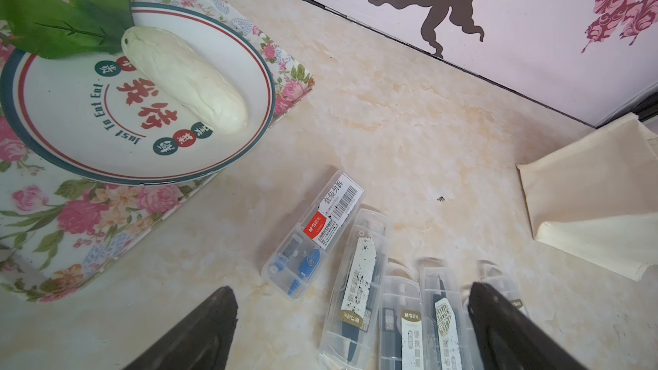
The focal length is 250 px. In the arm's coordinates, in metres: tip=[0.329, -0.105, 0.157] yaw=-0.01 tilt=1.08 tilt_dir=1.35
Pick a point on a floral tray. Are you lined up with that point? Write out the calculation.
Floral tray: pixel (67, 222)
Spot straight below the gripper: (286, 319)
Error right in the image ≈ -0.169 m
Error up in the image ≈ 0.054 m
Image right, in the arm's axes = (cos(yaw), sin(yaw)) = (cos(-0.01), sin(-0.01)) = (1.000, -0.010)
Image up, in the arm's axes = (-sin(yaw), cos(yaw)) = (0.010, 1.000)
Move = error right × image right + error up × image up = -0.169 × (1.000, -0.010) + 0.054 × (0.010, 1.000) = (-0.168, 0.056) m
Goal = tip + move = (0.329, -0.105) + (-0.168, 0.056) = (0.161, -0.049) m
Length of the move = √((-0.168)² + 0.056²) = 0.177 m
Lined up (within 0.02 m)? 0.177 ≥ 0.02, so no
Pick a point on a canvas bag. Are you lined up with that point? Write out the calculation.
Canvas bag: pixel (607, 210)
Spot straight below the gripper: (286, 319)
Error right in the image ≈ 0.350 m
Error up in the image ≈ 0.107 m
Image right, in the arm's axes = (cos(yaw), sin(yaw)) = (cos(-0.01), sin(-0.01)) = (1.000, -0.010)
Image up, in the arm's axes = (-sin(yaw), cos(yaw)) = (0.010, 1.000)
Move = error right × image right + error up × image up = 0.350 × (1.000, -0.010) + 0.107 × (0.010, 1.000) = (0.351, 0.103) m
Goal = tip + move = (0.329, -0.105) + (0.351, 0.103) = (0.680, -0.002) m
Length of the move = √(0.351² + 0.103²) = 0.366 m
Lined up (within 0.02 m)? 0.366 ≥ 0.02, so no
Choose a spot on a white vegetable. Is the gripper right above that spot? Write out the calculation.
White vegetable: pixel (159, 53)
Spot straight below the gripper: (286, 319)
Error right in the image ≈ -0.144 m
Error up in the image ≈ 0.178 m
Image right, in the arm's axes = (cos(yaw), sin(yaw)) = (cos(-0.01), sin(-0.01)) = (1.000, -0.010)
Image up, in the arm's axes = (-sin(yaw), cos(yaw)) = (0.010, 1.000)
Move = error right × image right + error up × image up = -0.144 × (1.000, -0.010) + 0.178 × (0.010, 1.000) = (-0.142, 0.179) m
Goal = tip + move = (0.329, -0.105) + (-0.142, 0.179) = (0.187, 0.074) m
Length of the move = √((-0.142)² + 0.179²) = 0.228 m
Lined up (within 0.02 m)? 0.228 ≥ 0.02, so no
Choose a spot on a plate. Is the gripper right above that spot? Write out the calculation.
Plate: pixel (87, 111)
Spot straight below the gripper: (286, 319)
Error right in the image ≈ -0.190 m
Error up in the image ≈ 0.138 m
Image right, in the arm's axes = (cos(yaw), sin(yaw)) = (cos(-0.01), sin(-0.01)) = (1.000, -0.010)
Image up, in the arm's axes = (-sin(yaw), cos(yaw)) = (0.010, 1.000)
Move = error right × image right + error up × image up = -0.190 × (1.000, -0.010) + 0.138 × (0.010, 1.000) = (-0.189, 0.140) m
Goal = tip + move = (0.329, -0.105) + (-0.189, 0.140) = (0.140, 0.035) m
Length of the move = √((-0.189)² + 0.140²) = 0.235 m
Lined up (within 0.02 m)? 0.235 ≥ 0.02, so no
